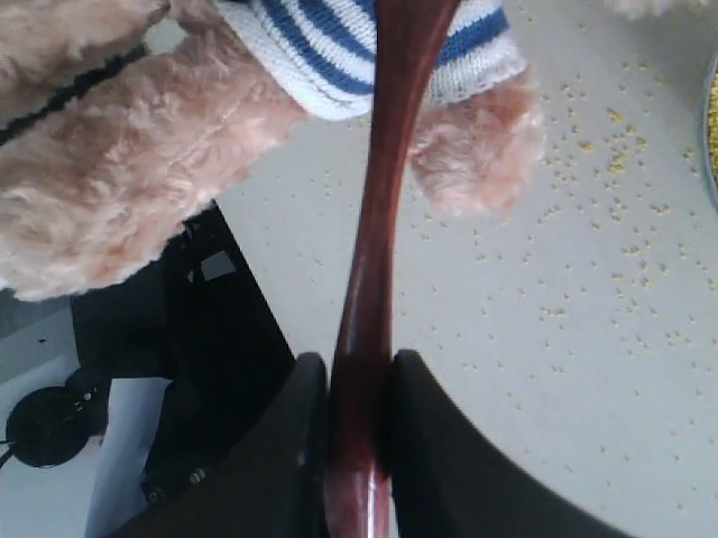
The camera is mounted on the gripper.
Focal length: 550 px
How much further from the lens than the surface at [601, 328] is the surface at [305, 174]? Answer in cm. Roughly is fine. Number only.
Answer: 6
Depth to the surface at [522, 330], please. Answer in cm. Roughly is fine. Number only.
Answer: 28
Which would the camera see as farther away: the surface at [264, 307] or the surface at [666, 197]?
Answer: surface at [264, 307]
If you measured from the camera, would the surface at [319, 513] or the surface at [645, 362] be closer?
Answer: surface at [319, 513]
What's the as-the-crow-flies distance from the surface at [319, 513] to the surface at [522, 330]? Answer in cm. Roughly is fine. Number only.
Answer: 20
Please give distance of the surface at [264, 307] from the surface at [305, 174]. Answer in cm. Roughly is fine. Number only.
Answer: 9
